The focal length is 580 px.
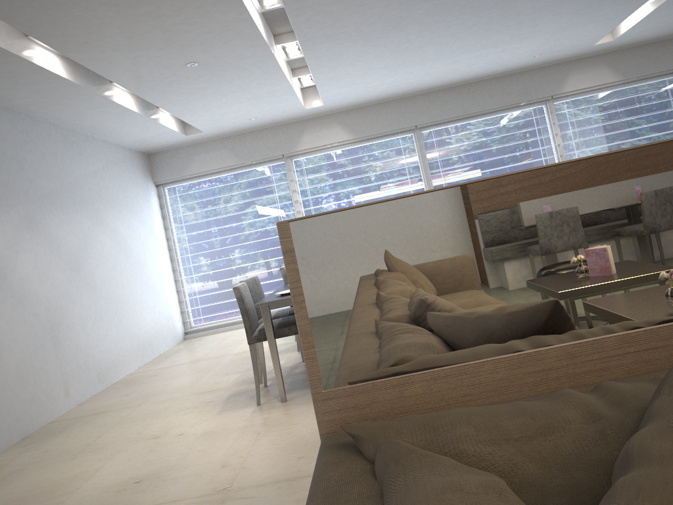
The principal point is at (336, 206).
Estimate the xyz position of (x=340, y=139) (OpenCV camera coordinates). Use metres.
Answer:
(0.05, -0.87, 7.58)

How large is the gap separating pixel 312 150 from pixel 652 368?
679 cm

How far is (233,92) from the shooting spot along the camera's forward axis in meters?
5.63

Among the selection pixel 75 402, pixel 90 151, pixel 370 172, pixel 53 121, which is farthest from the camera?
pixel 370 172

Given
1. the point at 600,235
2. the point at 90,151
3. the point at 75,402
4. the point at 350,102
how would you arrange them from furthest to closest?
the point at 350,102 → the point at 90,151 → the point at 75,402 → the point at 600,235

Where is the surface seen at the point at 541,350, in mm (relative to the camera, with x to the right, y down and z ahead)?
(370, 258, 1046)

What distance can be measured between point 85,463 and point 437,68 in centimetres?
499

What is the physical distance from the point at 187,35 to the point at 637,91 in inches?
239

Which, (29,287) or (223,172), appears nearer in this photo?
(29,287)

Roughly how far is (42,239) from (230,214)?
10.0 feet

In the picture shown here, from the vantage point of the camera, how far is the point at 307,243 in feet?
3.55

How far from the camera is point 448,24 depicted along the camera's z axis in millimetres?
4946

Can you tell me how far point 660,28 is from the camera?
22.0ft

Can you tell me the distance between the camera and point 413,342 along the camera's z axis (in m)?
1.06

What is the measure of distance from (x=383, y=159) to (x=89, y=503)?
5.63 meters

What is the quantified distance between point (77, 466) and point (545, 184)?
3.16m

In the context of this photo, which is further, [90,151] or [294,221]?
[90,151]

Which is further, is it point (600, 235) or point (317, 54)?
point (317, 54)

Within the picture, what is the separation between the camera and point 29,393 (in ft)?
14.0

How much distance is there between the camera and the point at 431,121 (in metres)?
7.55

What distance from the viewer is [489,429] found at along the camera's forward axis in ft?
2.66

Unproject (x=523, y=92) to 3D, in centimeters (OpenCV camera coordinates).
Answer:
(240, -147, 746)

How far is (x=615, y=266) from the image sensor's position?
3.43ft
